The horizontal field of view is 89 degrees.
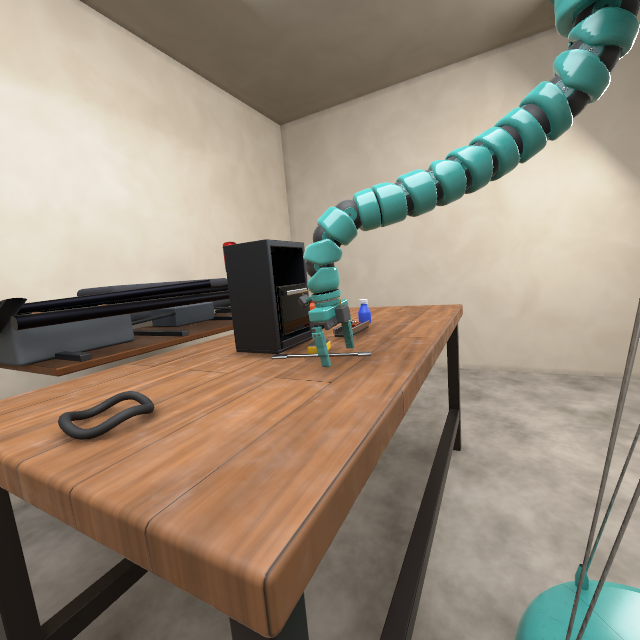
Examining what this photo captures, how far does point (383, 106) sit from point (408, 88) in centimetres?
25.3

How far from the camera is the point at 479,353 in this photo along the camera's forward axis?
3.058 metres

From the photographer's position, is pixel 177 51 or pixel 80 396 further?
pixel 177 51

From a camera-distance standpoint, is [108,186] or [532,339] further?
[532,339]

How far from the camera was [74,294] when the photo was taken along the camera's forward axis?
184.3 centimetres

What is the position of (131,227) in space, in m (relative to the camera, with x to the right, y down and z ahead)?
(-1.239, -0.608, 2.137)

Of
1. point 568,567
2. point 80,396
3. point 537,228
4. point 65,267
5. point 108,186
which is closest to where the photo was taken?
point 80,396

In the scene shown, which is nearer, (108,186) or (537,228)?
(108,186)

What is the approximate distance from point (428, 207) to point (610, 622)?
39.57 inches

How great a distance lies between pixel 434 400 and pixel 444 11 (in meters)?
2.710

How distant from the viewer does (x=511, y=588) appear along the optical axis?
1.015 m

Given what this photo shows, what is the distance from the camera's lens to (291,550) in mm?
269

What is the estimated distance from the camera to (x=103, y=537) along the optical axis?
1.152 feet

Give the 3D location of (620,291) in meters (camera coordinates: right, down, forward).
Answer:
(2.326, -0.221, 2.515)

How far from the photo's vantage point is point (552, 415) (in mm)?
2081

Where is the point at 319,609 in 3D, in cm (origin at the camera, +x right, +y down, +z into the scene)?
(-0.2, 89.2, 100.1)

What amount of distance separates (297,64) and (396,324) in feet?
8.261

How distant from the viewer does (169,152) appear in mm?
2393

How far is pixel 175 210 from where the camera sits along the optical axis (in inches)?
95.79

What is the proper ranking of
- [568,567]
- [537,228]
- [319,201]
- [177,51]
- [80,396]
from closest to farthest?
[80,396]
[568,567]
[177,51]
[537,228]
[319,201]

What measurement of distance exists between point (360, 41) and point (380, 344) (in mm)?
2594

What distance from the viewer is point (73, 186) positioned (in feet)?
6.050

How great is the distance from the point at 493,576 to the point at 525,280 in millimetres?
2415
